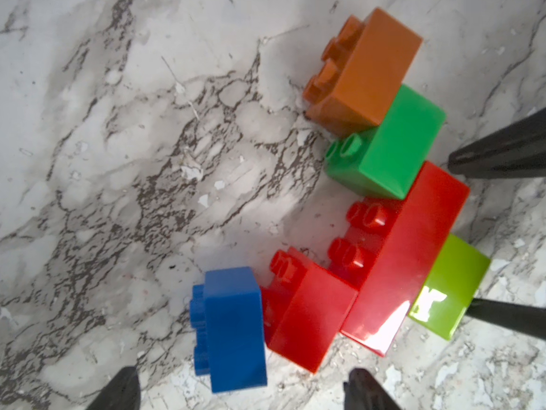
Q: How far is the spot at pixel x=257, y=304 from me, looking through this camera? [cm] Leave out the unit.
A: 10.4
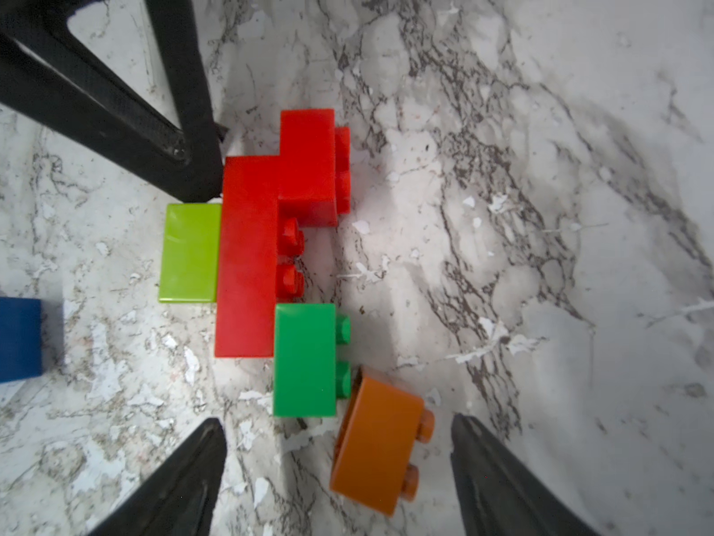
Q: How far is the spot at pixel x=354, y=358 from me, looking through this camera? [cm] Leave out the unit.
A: 12.2
